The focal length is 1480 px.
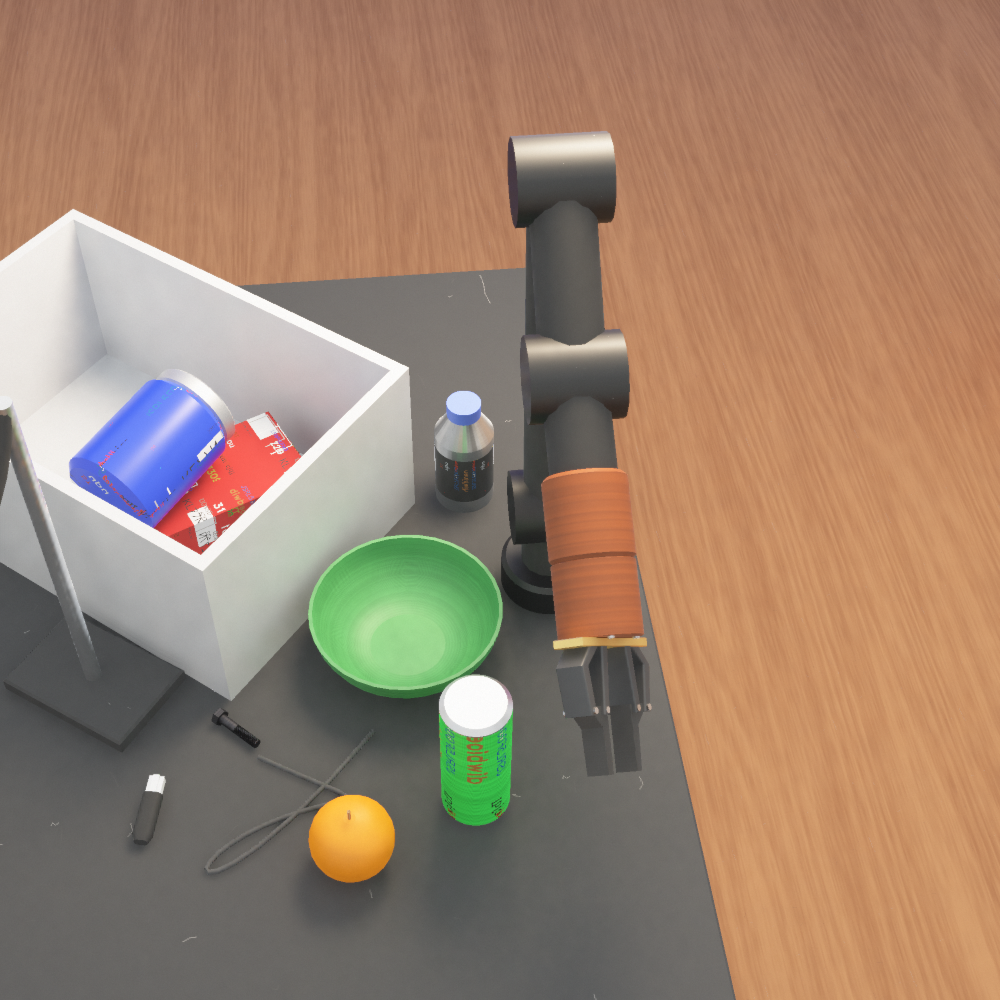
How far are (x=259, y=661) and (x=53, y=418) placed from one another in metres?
0.367

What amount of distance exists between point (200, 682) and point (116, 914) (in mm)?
208

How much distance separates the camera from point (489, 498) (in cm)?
135.2

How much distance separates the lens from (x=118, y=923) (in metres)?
1.079

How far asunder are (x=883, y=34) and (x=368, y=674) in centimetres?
244.7

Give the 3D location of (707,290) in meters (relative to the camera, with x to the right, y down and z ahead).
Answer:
(0.366, -0.370, 2.606)

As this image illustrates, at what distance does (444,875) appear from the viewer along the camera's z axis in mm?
1108

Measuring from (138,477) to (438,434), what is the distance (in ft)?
0.867

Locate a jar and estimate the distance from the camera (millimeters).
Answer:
(155, 446), 1194 millimeters

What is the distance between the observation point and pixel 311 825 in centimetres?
108.8

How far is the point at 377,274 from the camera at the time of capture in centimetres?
262.3

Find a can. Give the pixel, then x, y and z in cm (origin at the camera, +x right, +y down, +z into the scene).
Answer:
(475, 749), at (-1.7, 17.7, 104.9)

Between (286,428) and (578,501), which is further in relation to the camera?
(286,428)

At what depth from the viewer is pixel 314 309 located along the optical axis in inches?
60.18

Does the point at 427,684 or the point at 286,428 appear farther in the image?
the point at 286,428

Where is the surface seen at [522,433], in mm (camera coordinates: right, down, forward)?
(22, -64, 1414)

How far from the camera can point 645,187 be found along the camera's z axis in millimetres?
2802

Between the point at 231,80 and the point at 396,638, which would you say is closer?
the point at 396,638

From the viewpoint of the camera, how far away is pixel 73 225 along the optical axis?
1.355 metres
